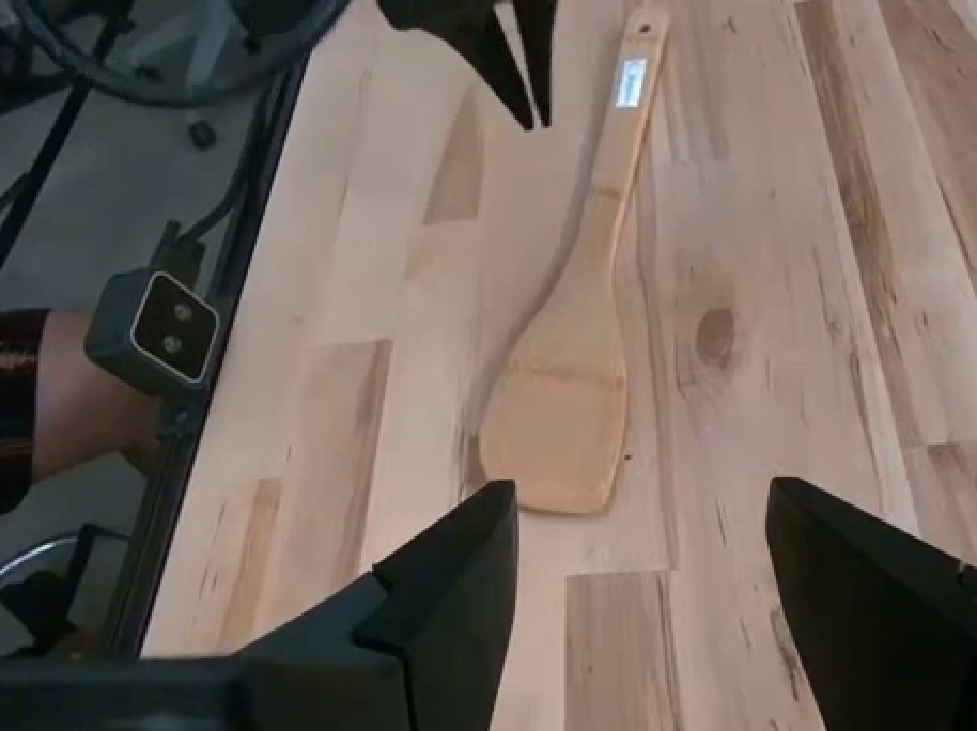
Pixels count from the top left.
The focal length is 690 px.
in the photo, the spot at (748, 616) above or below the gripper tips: Below.
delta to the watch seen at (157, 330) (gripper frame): Left: 20.9 cm; down: 3.2 cm; forward: 20.9 cm.
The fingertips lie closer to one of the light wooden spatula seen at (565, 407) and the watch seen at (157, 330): the light wooden spatula.
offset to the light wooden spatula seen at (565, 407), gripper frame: Left: 2.1 cm; down: 5.9 cm; forward: 18.4 cm.
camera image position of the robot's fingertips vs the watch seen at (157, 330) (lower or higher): Lower.
